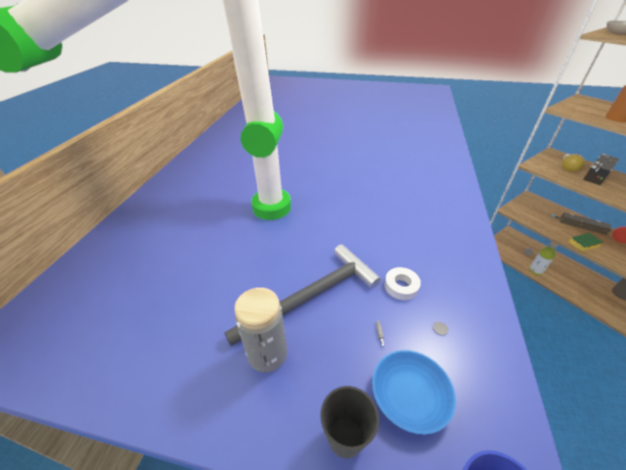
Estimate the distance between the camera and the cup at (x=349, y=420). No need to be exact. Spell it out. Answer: Forty-two centimetres.
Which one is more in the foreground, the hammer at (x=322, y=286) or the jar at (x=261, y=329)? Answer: The jar.
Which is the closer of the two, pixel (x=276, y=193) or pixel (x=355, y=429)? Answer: Pixel (x=355, y=429).
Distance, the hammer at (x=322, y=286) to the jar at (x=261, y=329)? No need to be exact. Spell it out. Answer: Nineteen centimetres.
